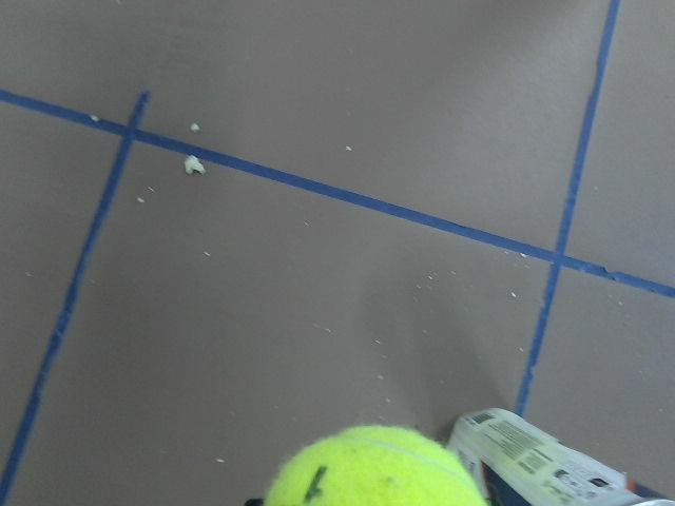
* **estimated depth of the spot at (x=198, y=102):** 16.9 inches.
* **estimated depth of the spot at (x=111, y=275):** 16.3 inches.
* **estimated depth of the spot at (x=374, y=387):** 16.8 inches.
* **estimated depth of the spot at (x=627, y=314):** 17.8 inches.
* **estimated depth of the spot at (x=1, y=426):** 15.6 inches.
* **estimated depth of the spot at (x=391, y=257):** 17.1 inches.
